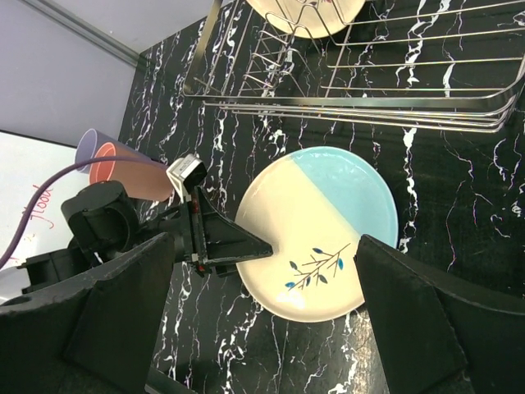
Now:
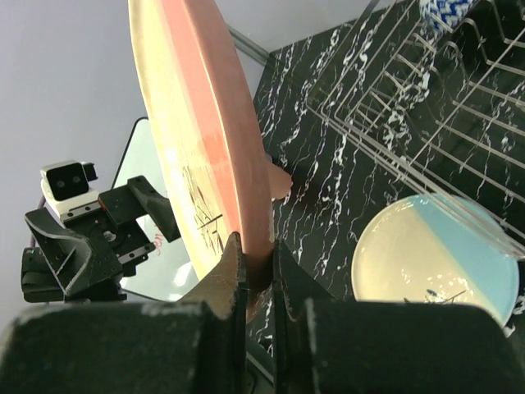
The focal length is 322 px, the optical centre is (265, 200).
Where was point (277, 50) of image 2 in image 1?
[147, 50]
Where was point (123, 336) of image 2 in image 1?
on the gripper
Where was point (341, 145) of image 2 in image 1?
[219, 131]
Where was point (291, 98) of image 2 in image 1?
[165, 95]
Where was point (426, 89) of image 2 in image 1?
[291, 62]
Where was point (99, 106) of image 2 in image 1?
out of view
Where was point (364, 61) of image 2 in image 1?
[232, 46]
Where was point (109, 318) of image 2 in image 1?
on the gripper
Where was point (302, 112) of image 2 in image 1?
[177, 106]
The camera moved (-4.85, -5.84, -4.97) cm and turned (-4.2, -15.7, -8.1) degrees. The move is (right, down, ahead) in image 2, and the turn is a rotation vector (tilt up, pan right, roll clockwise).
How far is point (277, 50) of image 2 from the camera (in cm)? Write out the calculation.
Match in image 1: (147, 50)
Lens distortion: small
Without the rotation = (147, 50) rotated by (4.2, 15.7, 8.1) degrees = (260, 20)
Parallax in y = 20 − 50 = -30 px
Pixels from centre = 20 − 200 = -180 px
Depth = (focal length × move down − pixels from centre × move ahead) / parallax = (322 × (-5.84) − (-180) × (-4.97)) / (-30) = (-1880.48 − 894.6) / (-30) = -2775.08 / (-30) = 92.5 cm
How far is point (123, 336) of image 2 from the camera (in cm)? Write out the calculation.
Match in image 1: it moves with the camera, so can't triangulate
Depth ≈ 3.1 cm
